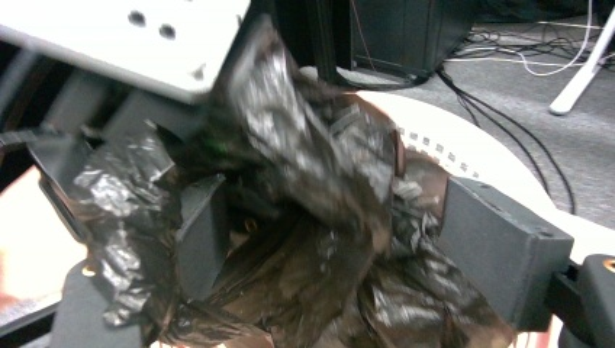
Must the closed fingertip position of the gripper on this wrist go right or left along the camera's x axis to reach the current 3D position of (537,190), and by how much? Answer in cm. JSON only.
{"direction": "right", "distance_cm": 11.8}

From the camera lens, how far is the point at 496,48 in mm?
1902

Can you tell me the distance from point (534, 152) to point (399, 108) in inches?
55.02

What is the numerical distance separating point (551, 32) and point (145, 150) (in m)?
2.43

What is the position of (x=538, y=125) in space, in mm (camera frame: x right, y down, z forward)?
(1060, -220, 1429)

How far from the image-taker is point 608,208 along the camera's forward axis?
3.629ft

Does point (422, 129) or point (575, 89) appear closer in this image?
point (422, 129)

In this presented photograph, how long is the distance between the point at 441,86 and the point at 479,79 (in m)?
0.21

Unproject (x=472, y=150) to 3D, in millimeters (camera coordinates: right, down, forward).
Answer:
(111, -16, 211)

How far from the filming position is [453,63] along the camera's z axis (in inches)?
74.05

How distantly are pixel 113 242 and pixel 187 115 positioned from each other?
0.04m

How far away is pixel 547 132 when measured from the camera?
4.559 feet

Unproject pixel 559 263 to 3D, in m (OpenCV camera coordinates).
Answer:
(0.053, 0.019, 0.065)

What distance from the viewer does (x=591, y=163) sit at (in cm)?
124.4

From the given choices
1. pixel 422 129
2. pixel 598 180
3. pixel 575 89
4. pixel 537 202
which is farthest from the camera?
pixel 575 89

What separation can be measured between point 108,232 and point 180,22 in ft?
0.17

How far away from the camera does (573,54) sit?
1694mm

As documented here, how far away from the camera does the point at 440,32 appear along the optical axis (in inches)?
63.04

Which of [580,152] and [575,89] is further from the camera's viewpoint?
[575,89]

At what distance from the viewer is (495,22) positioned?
195.4cm

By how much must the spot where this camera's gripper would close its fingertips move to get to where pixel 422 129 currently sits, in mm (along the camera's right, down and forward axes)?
(80, -40, 129)

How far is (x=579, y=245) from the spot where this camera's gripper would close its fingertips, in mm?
469

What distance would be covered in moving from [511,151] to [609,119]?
47.1cm

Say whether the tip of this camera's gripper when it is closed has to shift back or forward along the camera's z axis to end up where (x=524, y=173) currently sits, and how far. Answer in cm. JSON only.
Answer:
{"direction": "forward", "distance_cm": 7.0}

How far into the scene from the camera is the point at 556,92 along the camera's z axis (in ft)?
5.10

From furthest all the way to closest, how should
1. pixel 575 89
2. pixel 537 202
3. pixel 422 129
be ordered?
pixel 575 89 > pixel 422 129 > pixel 537 202
